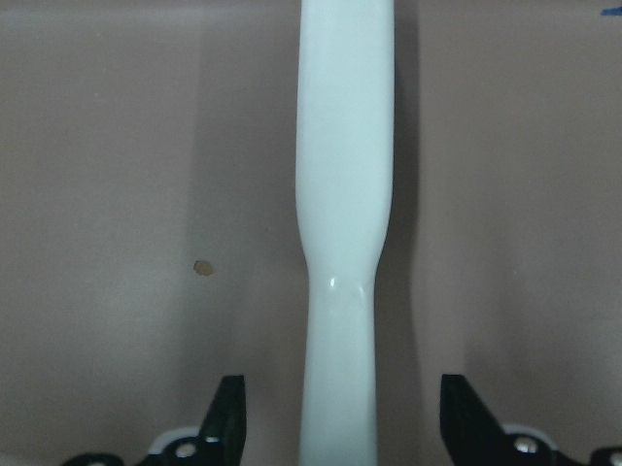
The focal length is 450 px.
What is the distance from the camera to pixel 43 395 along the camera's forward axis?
215 millimetres

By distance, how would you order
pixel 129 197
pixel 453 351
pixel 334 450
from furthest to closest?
pixel 129 197 > pixel 453 351 > pixel 334 450

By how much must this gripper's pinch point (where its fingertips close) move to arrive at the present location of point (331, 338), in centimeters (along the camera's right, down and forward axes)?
(-0.6, -2.0, 0.3)

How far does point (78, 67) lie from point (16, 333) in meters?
0.14

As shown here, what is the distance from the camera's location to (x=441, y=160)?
232mm

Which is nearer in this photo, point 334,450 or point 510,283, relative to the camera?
point 334,450

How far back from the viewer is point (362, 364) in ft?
0.53

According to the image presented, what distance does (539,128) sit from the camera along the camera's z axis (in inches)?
9.19

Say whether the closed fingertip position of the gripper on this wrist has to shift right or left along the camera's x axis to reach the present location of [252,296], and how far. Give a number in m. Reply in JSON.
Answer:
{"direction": "left", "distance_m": 0.042}

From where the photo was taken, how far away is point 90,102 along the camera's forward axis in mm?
245

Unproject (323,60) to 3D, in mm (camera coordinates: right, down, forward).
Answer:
(4, -72, 185)

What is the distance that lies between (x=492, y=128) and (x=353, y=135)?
98 millimetres

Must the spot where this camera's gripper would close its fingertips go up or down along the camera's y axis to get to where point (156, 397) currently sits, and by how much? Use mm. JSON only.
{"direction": "down", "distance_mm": 20}

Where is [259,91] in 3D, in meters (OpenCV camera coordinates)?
(-0.029, -0.077, 0.242)

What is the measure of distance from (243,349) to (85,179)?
12.2 cm

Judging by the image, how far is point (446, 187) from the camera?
0.23 meters

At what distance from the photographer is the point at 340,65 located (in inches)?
7.23

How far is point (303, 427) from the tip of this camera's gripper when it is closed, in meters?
0.02

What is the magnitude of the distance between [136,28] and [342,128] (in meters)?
0.15

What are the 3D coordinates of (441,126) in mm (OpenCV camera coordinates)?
(67, -57, 235)

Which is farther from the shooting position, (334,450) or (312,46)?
(312,46)

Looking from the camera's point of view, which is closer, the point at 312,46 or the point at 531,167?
the point at 312,46

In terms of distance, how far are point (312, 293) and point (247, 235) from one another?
6.8 centimetres

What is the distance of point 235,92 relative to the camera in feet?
0.80

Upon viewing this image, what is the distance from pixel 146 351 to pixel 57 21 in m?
0.19

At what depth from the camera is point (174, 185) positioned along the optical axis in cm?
23.3

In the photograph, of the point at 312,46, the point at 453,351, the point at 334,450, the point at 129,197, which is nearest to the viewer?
the point at 334,450
